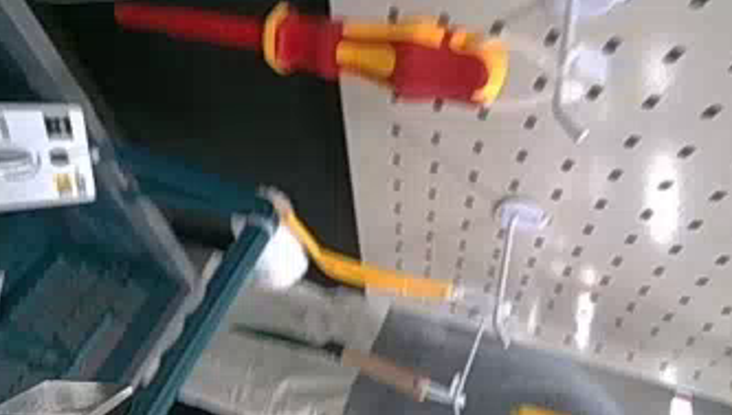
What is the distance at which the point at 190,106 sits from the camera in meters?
0.42

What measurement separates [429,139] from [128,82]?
11.03 inches

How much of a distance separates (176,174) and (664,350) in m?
0.43

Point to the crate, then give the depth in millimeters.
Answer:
(113, 301), 407 millimeters

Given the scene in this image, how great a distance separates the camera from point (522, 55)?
10.13 inches

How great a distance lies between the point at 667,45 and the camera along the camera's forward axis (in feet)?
0.74

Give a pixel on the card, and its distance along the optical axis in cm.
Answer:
(25, 148), 26.4 cm

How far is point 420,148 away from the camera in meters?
0.34

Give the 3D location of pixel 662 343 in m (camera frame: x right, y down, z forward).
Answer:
(0.262, 0.121, 0.417)

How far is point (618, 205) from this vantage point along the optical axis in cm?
31.4

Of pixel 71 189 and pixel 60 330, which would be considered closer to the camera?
pixel 71 189

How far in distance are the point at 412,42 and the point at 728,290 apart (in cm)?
31.5

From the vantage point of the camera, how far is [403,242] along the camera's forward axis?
0.44 m

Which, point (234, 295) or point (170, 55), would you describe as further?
point (170, 55)

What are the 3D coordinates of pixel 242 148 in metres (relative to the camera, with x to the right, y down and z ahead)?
(-0.114, -0.055, 0.441)

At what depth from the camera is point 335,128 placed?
0.38m

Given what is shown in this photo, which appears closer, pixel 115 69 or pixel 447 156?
pixel 447 156

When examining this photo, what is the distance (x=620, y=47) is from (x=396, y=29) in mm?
128

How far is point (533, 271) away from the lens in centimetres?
40.2
